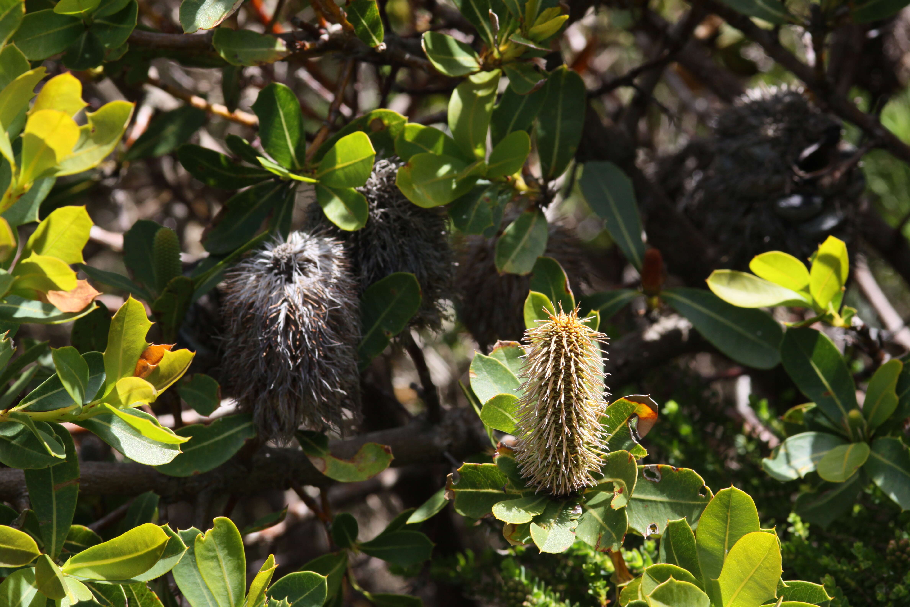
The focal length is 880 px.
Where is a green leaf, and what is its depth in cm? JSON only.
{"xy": [56, 494], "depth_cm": 36.6}
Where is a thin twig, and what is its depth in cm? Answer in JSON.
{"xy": [206, 105], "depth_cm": 57.2}
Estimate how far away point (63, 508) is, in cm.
36.5
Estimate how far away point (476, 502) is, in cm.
36.3
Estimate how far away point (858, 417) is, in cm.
42.0
